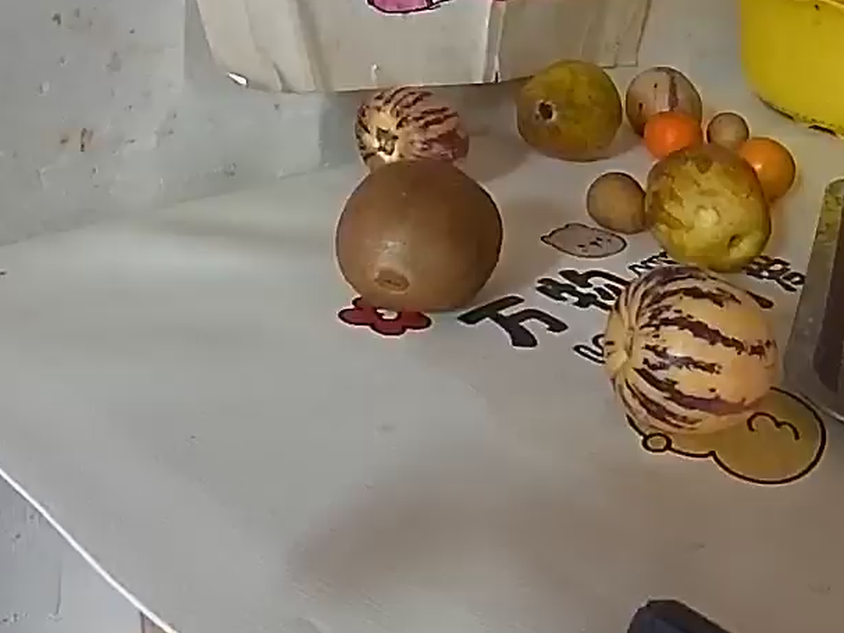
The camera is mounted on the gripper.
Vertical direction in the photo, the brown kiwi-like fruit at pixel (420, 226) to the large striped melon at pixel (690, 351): down.
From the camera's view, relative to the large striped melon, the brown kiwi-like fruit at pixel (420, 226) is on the left.
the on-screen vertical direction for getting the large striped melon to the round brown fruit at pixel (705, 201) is up
